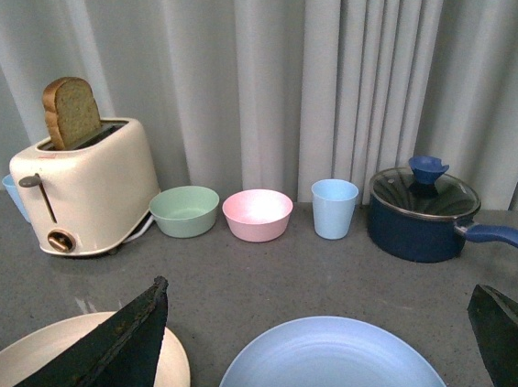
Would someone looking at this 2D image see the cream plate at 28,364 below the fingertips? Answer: yes
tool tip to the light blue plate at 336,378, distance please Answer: about 0.32m
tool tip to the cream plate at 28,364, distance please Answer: about 0.41m
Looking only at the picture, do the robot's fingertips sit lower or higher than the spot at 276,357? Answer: higher
